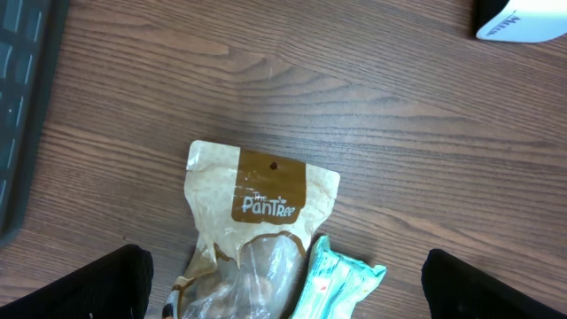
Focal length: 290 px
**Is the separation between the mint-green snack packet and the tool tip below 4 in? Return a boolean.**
false

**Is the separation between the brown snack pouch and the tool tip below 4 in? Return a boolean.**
false

